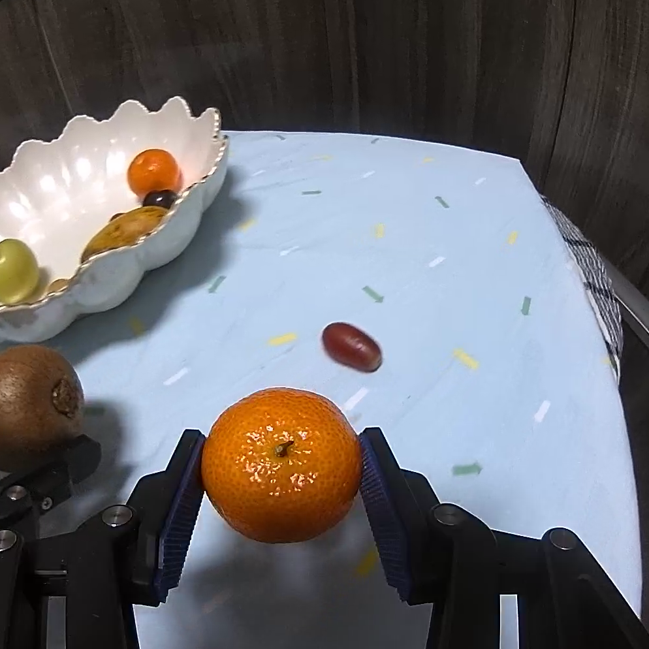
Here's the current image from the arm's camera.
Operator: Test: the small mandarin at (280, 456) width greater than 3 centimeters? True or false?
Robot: true
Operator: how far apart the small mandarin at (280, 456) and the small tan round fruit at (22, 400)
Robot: roughly 10.4 centimeters
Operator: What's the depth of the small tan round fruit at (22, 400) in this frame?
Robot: roughly 13.0 centimeters
